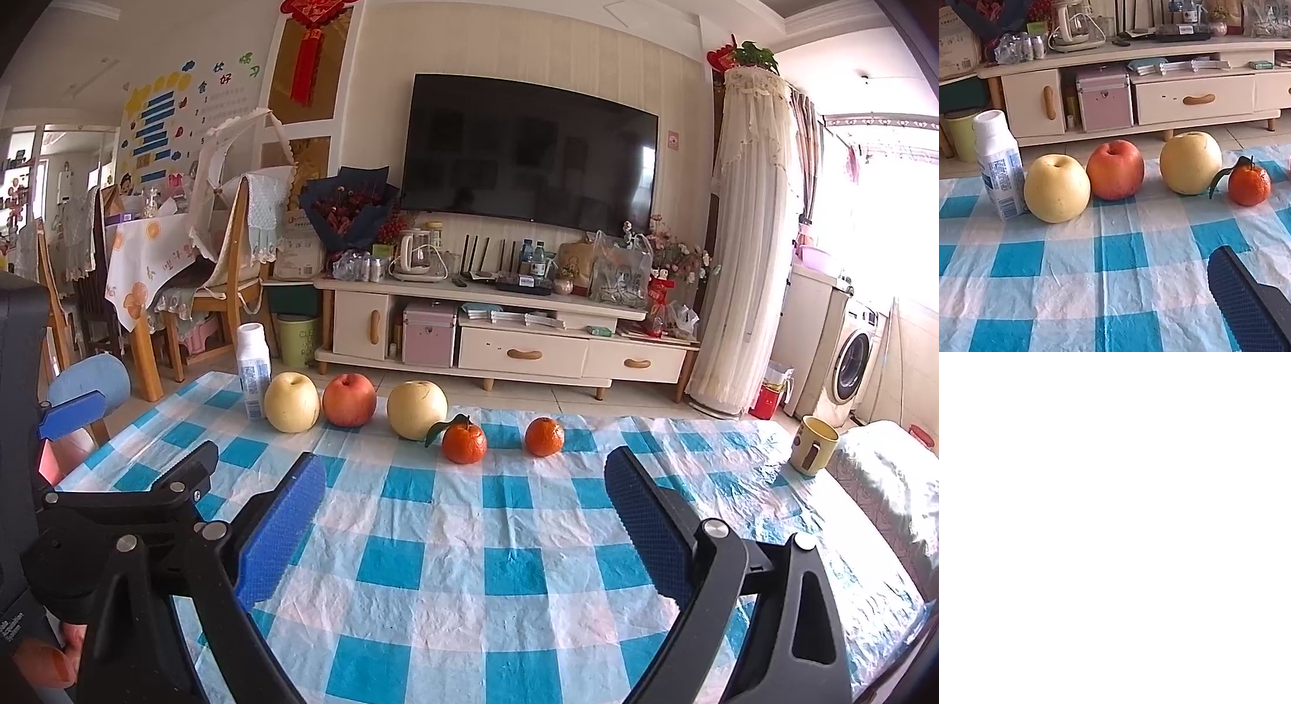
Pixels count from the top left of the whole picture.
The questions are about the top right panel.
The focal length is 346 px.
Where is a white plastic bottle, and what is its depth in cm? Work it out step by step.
Location: (1000, 172)
Edges: (979, 169), (1021, 160)
Size in pixels = √((1021 - 979)² + (169 - 160)²) = 43 px
True size ≈ 5.1 cm
Depth = focal length · true size / size in pixels = 346 · 5.1 / 43 = 41.0 cm
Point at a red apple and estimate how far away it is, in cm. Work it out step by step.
Location: (1115, 169)
Edges: (1108, 142), (1123, 199)
Size in pixels = √((1123 - 1108)² + (199 - 142)²) = 59 px
True size ≈ 7.4 cm
Depth = focal length · true size / size in pixels = 346 · 7.4 / 59 = 43.4 cm
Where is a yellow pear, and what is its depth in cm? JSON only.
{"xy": [1057, 188], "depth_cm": 38.7}
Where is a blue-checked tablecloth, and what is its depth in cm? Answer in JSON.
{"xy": [1104, 346], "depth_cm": 25.5}
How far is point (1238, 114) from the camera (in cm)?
143.7
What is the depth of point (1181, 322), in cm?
26.2
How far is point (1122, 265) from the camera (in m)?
0.339
